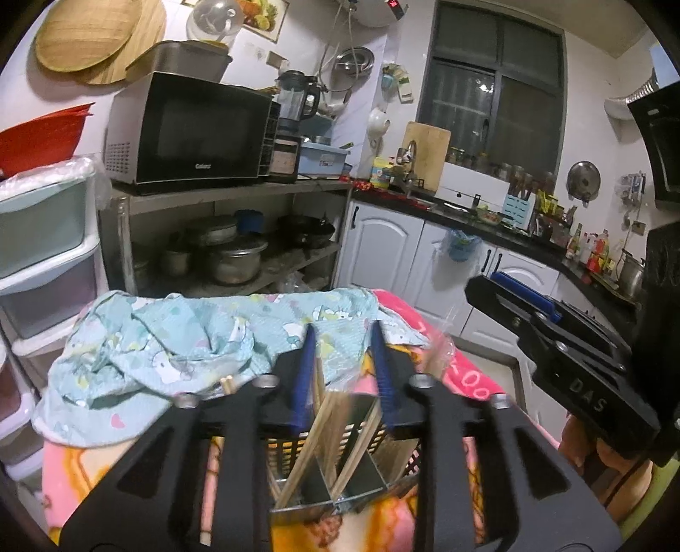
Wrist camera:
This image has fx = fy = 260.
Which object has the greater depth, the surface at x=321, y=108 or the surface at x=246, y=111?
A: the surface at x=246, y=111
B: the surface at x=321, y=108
B
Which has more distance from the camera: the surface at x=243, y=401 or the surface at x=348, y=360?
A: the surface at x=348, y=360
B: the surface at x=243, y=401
A
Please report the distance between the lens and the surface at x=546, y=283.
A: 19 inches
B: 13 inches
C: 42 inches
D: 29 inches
C
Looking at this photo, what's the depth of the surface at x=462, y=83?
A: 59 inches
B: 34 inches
A
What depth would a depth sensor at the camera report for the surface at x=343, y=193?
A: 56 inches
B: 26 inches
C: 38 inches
A
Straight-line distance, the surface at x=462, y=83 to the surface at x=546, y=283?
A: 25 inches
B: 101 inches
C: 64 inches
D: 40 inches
C
